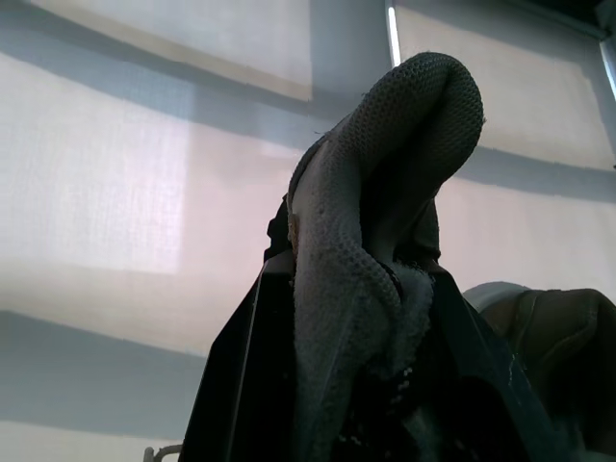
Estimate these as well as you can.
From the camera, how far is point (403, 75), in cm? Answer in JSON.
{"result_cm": 6.2}
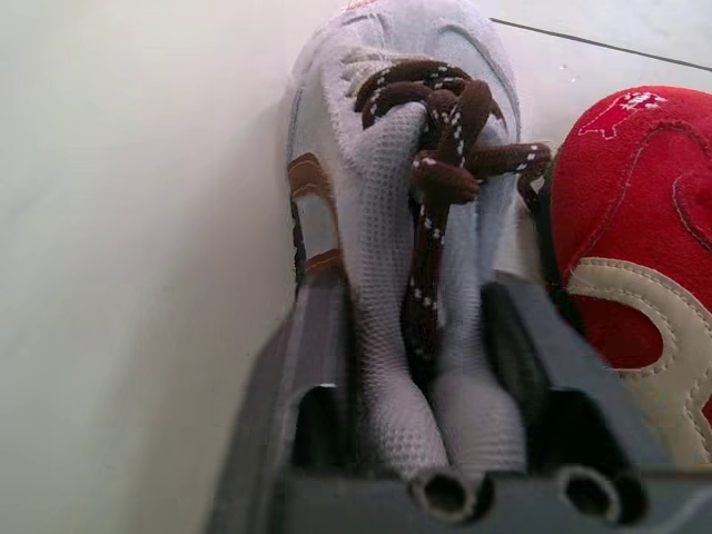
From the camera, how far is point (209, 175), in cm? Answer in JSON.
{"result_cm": 14.2}
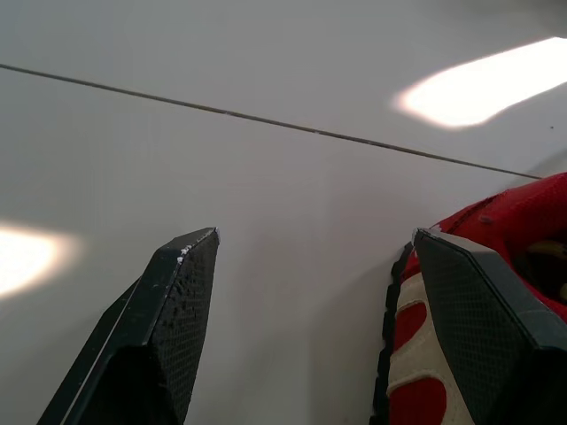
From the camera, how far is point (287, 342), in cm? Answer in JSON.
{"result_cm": 12.1}
